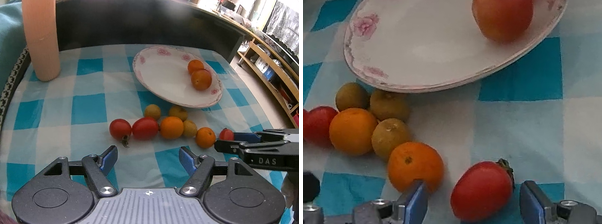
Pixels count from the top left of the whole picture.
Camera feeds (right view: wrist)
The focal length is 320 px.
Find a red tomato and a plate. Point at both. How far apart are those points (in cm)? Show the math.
Red tomato: at (481, 191), depth ~ 15.4 cm
Plate: at (428, 56), depth ~ 24.1 cm
Gap in the image plane ~ 9.1 cm
Depth gap = 24.1 - 15.4 = 8.7 cm
Straight-line distance = sqrt(gap in the image plane**2 + depth gap**2) = sqrt(9.1**2 + 8.7**2) = 12.6 cm
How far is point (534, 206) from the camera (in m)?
0.106
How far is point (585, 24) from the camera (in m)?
0.223
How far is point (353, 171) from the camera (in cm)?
20.7
